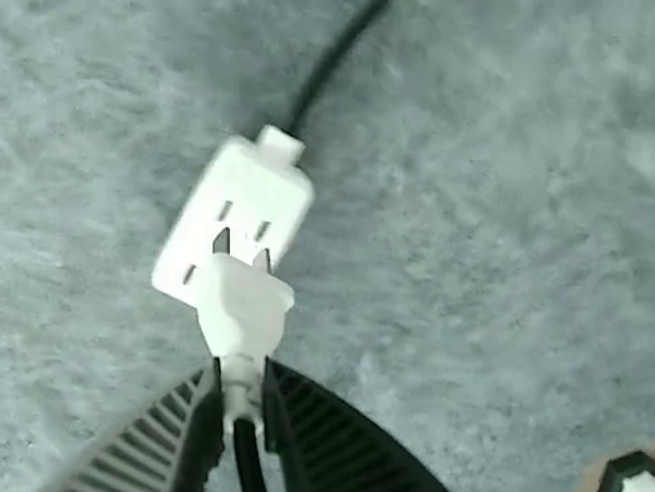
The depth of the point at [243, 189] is 167 millimetres.
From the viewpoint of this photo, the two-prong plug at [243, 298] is 137 millimetres away.
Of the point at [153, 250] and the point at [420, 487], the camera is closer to the point at [420, 487].
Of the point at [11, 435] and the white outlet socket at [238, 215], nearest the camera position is the white outlet socket at [238, 215].
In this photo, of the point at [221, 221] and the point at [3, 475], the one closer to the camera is the point at [221, 221].
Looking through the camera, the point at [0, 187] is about 177 millimetres away.
